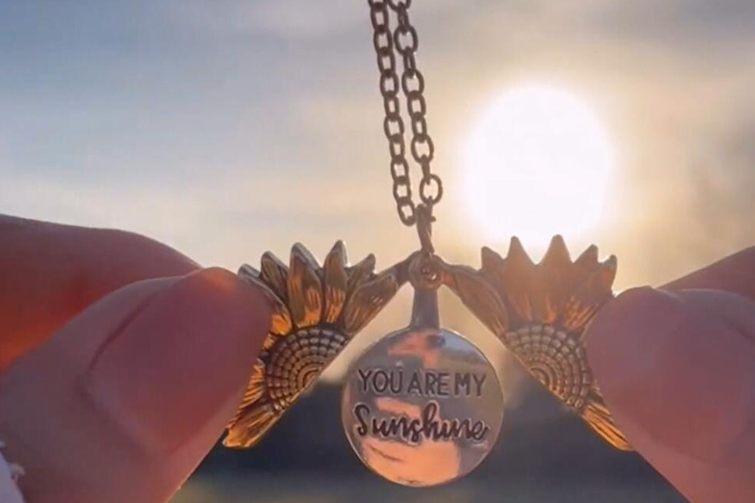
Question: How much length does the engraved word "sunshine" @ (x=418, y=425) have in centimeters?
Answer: Based on the photo, the length of the engraved word "sunshine" @ (x=418, y=425) is estimated at 1.2 centimeters.

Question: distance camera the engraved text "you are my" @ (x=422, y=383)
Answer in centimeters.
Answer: The estimated depth of the engraved text "you are my" @ (x=422, y=383) from the camera is 15.9 centimeters.

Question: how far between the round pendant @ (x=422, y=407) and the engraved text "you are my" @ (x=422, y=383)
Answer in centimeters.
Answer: Measured in 3D, the distance from the round pendant @ (x=422, y=407) to the engraved text "you are my" @ (x=422, y=383) is 0.2 centimeters.

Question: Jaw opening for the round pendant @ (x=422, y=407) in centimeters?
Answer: The physical width of the round pendant @ (x=422, y=407) comes out to 1.5 centimeters.

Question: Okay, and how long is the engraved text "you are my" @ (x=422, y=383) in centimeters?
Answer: From one end to the other, the engraved text "you are my" @ (x=422, y=383) is roughly 1.2 centimeters.

